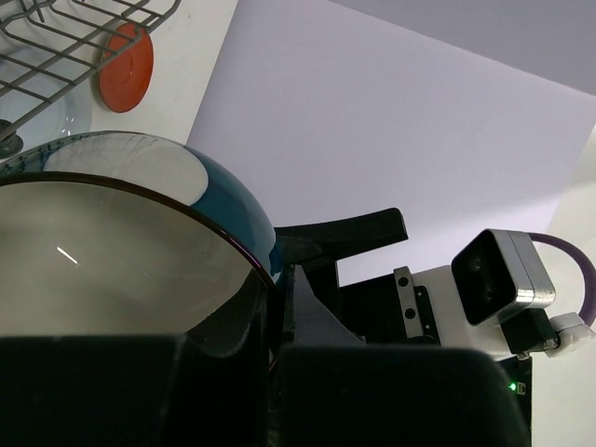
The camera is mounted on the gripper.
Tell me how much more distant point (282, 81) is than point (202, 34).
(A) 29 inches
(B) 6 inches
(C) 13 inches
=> (B)
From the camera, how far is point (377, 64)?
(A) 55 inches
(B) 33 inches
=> (B)
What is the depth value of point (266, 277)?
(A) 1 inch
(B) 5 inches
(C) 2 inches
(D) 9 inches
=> (B)
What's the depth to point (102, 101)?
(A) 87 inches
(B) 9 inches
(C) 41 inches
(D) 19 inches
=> (D)
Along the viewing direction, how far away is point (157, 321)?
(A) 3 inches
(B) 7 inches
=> (B)
